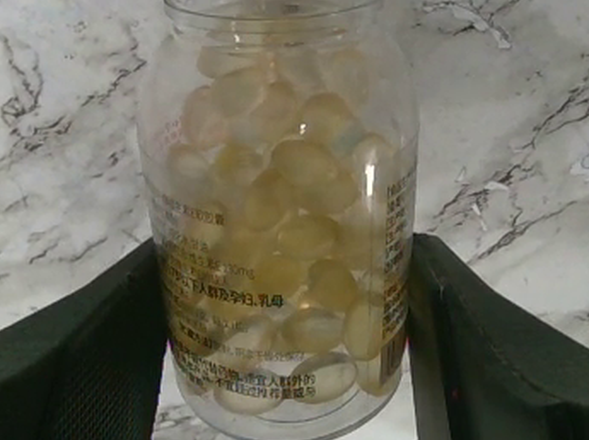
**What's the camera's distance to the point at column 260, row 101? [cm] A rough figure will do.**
10

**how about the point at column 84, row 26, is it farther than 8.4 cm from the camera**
yes

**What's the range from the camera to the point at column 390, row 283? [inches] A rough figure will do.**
5

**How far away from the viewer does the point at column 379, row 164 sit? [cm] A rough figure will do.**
10

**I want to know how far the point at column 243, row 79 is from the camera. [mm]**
99

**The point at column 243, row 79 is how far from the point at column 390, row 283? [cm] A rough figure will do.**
5

